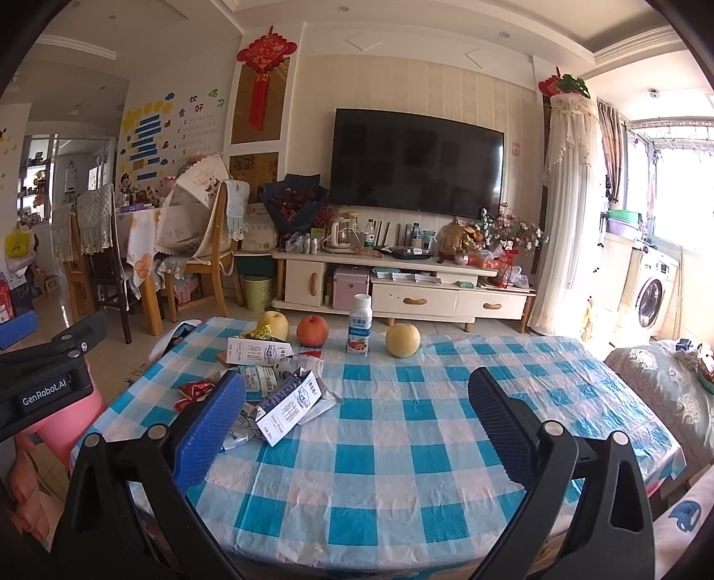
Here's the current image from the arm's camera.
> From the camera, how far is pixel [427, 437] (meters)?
It's about 0.39 m away.
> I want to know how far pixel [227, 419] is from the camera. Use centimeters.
Approximately 9 cm.
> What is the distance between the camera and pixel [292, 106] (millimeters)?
The depth is 1633 mm.
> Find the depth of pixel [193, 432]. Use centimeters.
7 cm.
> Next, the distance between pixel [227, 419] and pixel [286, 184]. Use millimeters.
1903 mm
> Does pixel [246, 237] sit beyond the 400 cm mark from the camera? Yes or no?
No.
